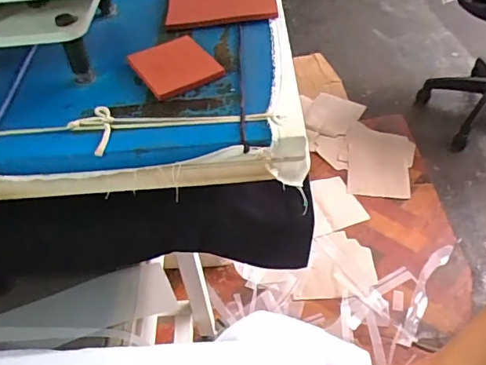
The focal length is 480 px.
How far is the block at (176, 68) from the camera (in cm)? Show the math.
Edges: (127, 57), (225, 73)
Physical size: about 10.6 cm
Size in the image = sqrt((225 - 127)^2 + (73 - 57)^2) = 99 px
Depth = focal length * physical size / size in the image = 480 * 10.6 / 99 = 51.4 cm
